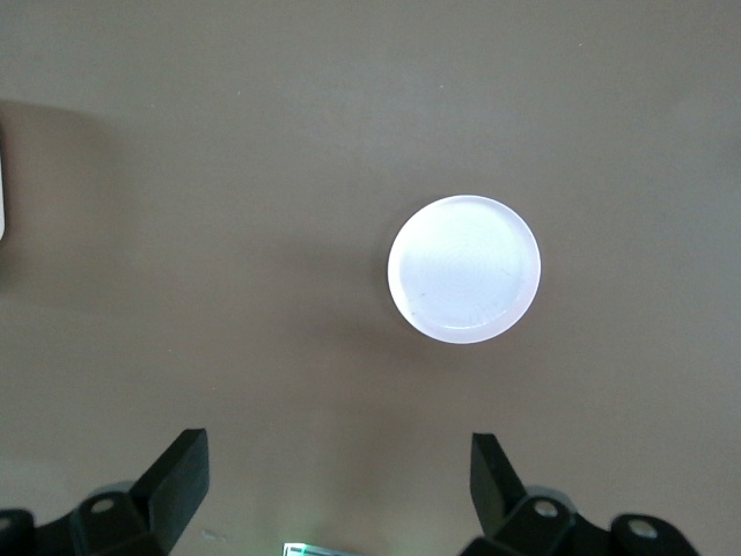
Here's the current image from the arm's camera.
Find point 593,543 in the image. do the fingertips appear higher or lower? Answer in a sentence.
In the image, the fingertips appear higher than point 593,543.
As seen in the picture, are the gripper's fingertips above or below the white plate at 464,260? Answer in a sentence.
The gripper's fingertips appear below the white plate at 464,260 in the picture.
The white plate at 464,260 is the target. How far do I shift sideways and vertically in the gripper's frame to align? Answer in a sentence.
It's 0.13 m right and 0.04 m up in the gripper's frame.
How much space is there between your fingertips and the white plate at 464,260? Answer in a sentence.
The gap from the gripper tips to the white plate at 464,260 is around 0.42 m.
